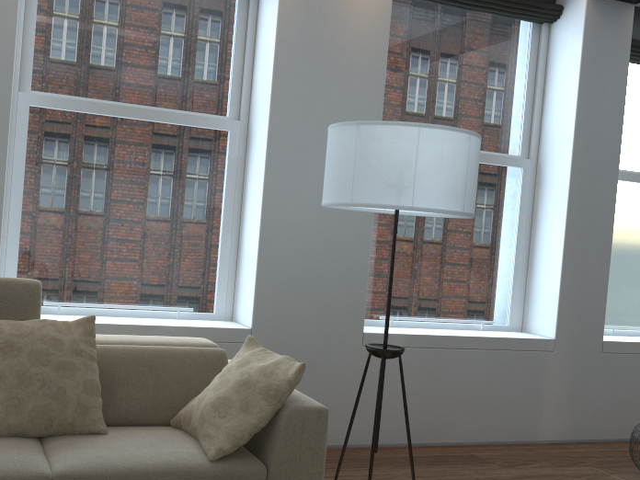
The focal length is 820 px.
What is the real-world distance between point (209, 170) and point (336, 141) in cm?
126

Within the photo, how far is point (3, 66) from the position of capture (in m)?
3.87

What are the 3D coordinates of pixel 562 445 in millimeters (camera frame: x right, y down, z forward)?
(1554, 1323, 5351)

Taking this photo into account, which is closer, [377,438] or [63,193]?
[377,438]

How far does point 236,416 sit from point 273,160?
184 cm

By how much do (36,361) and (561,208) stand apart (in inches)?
142

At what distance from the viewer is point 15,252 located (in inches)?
167

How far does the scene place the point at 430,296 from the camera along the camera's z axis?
5.35 m

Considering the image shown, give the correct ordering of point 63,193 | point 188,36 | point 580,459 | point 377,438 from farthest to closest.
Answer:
1. point 580,459
2. point 188,36
3. point 63,193
4. point 377,438

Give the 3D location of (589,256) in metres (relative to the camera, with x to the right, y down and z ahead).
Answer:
(1.75, 0.11, 5.45)

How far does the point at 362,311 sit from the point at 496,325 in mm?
1249

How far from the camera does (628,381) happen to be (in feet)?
18.5

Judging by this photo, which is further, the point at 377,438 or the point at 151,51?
the point at 151,51

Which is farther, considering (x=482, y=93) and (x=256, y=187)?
(x=482, y=93)

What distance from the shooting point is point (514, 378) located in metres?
5.24

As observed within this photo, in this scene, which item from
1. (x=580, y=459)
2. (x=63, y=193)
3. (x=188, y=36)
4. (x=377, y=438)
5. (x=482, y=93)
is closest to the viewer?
(x=377, y=438)

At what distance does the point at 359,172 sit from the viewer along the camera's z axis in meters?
3.51

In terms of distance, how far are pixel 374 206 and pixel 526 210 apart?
8.03 feet

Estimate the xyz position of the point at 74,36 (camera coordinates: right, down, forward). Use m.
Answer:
(-1.33, -1.11, 4.36)

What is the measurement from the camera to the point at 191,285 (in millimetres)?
4664

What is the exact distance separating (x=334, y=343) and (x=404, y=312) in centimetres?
75

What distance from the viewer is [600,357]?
18.1ft

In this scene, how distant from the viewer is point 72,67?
437cm
